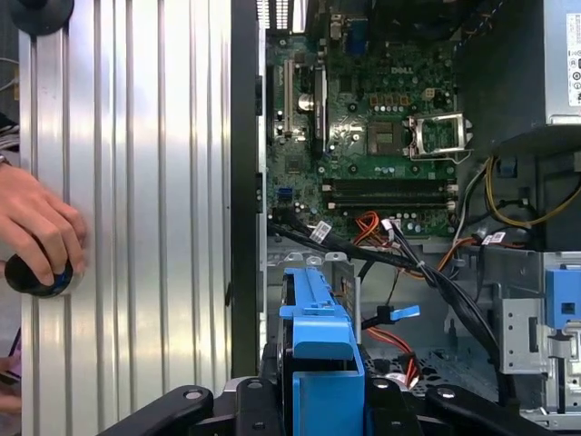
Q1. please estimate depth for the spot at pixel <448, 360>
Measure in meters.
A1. 0.433 m

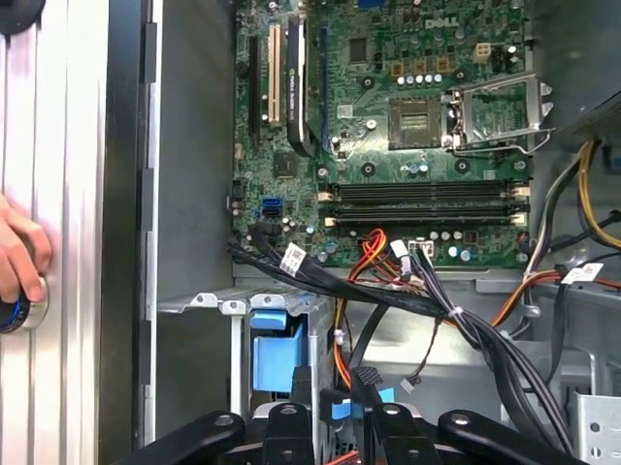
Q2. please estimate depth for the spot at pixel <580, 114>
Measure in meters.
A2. 0.236 m

